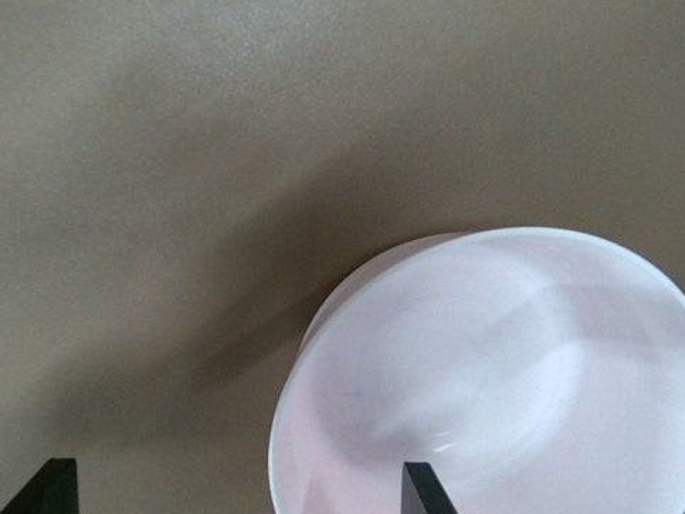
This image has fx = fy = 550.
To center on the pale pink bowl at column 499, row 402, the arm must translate right.
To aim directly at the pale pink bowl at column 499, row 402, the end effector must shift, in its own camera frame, up.
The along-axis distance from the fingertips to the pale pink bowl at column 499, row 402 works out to 0.6 in.
